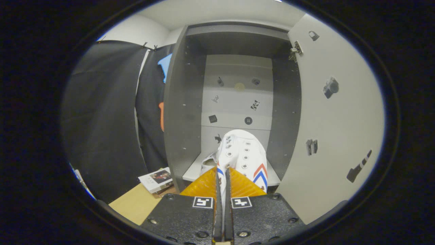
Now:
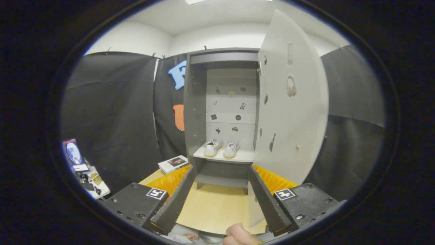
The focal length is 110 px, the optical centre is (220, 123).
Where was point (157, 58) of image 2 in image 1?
[147, 48]
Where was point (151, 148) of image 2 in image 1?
[133, 155]
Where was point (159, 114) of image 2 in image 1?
[143, 113]
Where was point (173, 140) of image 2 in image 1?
[158, 147]
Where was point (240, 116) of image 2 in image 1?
[250, 119]
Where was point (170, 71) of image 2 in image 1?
[159, 62]
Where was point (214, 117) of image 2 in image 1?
[214, 119]
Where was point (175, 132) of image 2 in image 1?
[160, 137]
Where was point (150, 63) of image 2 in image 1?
[139, 53]
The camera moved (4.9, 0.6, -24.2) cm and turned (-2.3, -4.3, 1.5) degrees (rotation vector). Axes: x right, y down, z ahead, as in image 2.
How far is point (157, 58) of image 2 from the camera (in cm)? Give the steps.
Same point in image 1: (147, 48)
Lens distortion: too large to triangulate
Depth by eye ≈ 90.3 cm
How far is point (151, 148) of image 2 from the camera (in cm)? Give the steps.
Same point in image 1: (133, 155)
Lens distortion: too large to triangulate
Depth by eye ≈ 101.9 cm
